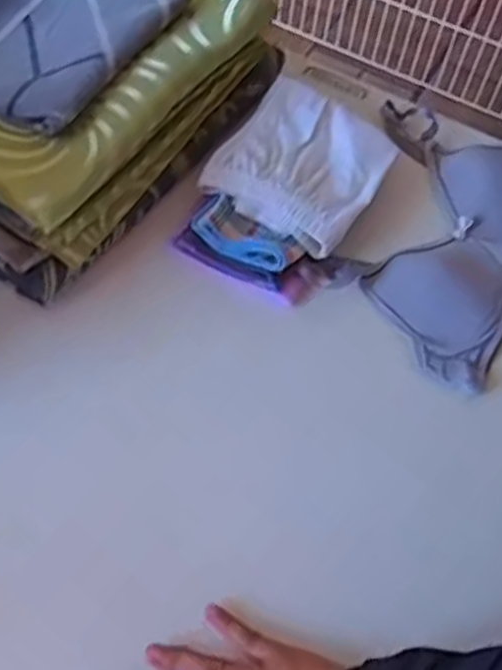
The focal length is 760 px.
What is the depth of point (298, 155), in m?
0.710
